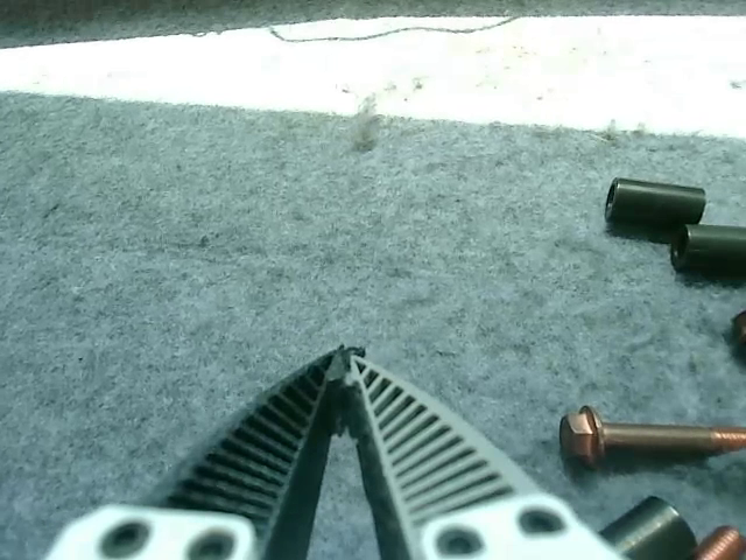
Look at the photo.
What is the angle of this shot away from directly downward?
about 32°
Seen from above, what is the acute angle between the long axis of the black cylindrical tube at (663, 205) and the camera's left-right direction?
about 16°
